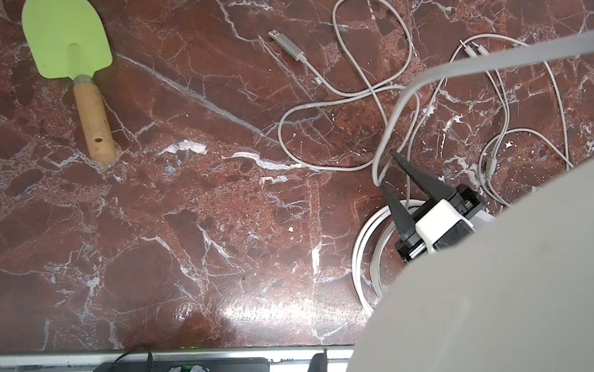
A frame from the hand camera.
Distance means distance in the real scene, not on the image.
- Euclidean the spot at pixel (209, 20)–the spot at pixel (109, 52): 4.6 in.
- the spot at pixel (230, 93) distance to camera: 15.9 in.
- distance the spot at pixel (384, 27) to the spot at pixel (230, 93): 9.4 in.
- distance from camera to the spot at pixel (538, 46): 18.0 in.
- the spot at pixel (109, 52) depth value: 15.0 in.
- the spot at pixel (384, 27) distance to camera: 16.9 in.
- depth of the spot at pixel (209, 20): 15.9 in.
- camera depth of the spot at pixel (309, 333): 16.0 in.
